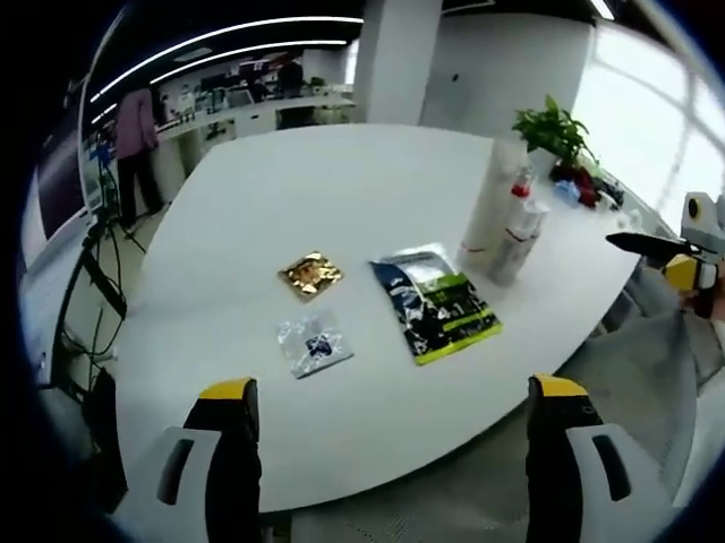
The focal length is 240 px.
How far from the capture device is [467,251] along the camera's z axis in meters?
0.310

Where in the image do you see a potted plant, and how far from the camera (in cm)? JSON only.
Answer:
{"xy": [555, 127], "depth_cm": 66.6}

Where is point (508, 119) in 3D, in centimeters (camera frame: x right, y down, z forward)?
(136.3, -177.4, 196.9)

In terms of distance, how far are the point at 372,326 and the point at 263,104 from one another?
119.06 inches

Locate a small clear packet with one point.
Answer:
(315, 344)

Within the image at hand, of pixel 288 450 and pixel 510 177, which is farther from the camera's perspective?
pixel 510 177

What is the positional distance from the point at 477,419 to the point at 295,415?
0.167 metres

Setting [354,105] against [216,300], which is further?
[354,105]

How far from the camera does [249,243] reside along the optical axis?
1.039 feet

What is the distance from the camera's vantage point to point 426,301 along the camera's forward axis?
27.6 centimetres

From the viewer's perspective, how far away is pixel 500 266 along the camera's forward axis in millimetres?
293

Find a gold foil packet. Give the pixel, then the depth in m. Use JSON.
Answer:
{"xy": [309, 274], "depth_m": 0.289}

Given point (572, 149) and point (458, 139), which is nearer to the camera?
point (572, 149)

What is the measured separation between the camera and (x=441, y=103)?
8.516 ft

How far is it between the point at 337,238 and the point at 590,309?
44.6cm

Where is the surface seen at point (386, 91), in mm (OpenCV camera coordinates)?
(17, -2126, 2102)

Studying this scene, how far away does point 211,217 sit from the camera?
1.164ft

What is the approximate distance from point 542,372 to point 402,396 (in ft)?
0.556

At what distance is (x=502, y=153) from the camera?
20.7cm

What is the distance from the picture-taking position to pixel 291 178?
18.76 inches
